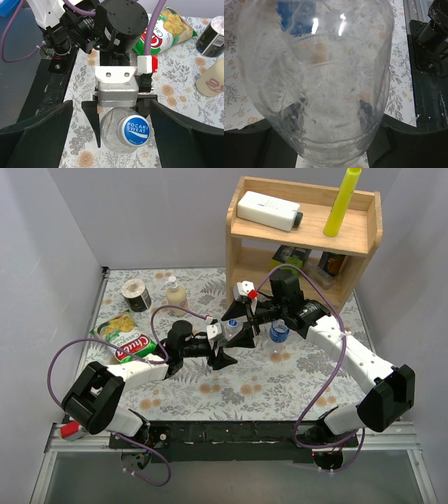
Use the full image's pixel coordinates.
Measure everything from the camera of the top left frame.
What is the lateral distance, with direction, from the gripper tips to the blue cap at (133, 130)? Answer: Maybe 2.1 cm to the right.
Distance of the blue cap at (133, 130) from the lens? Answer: Close to 12.7 cm.
